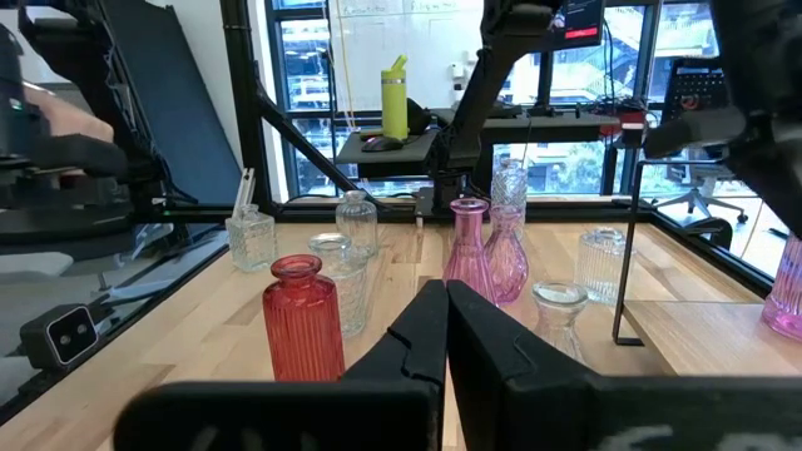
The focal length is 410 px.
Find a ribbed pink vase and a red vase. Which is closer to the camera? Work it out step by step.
Ribbed pink vase: pixel (466, 268), depth: about 38.3 cm
Red vase: pixel (298, 300), depth: about 27.3 cm
Compare the depths: 27.3 < 38.3
Closer to the camera: red vase
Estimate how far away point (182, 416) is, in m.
0.036
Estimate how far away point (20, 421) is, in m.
0.325
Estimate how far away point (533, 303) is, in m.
0.477
